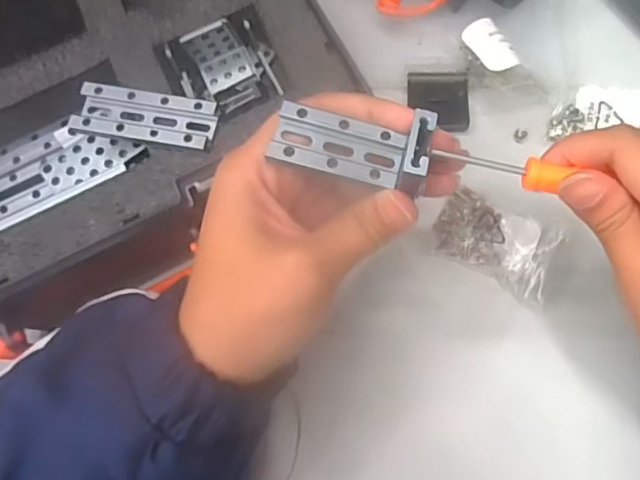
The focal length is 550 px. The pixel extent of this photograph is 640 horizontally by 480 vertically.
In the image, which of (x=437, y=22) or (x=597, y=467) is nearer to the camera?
(x=597, y=467)

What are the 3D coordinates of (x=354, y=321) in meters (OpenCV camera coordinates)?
(0.020, 0.042, 0.296)

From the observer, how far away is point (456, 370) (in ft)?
0.925

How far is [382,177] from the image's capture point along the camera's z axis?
0.648ft

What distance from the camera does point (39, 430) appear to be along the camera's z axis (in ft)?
0.762

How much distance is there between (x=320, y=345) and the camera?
0.296m

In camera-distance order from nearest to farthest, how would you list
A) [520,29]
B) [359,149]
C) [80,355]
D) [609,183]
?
[609,183] < [359,149] < [80,355] < [520,29]

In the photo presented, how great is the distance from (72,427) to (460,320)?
173 millimetres

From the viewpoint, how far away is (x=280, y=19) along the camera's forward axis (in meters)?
0.274

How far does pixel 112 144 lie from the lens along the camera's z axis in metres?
0.290

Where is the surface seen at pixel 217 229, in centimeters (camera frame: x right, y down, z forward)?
(-3.6, -0.5, 21.4)

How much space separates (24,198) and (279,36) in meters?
0.145

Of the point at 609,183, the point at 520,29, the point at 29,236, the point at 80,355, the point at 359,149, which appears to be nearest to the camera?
the point at 609,183

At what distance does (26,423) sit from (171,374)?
0.060 meters

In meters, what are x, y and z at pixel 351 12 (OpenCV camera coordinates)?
(0.022, -0.154, 0.359)

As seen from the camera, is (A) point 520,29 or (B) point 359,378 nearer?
(B) point 359,378

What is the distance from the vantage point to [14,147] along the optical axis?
0.310 meters

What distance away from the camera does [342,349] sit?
29.4 centimetres

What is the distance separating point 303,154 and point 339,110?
23mm

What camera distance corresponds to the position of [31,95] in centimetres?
29.1

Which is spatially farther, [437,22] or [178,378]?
[437,22]

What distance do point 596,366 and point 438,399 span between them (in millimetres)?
83

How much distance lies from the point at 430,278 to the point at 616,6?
22.0 cm
